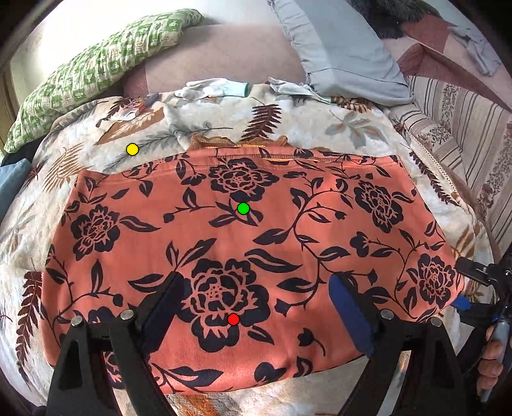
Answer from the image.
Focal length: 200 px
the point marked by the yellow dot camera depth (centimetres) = 28
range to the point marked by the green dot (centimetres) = 19
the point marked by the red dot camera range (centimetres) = 12
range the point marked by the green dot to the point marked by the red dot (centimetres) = 10
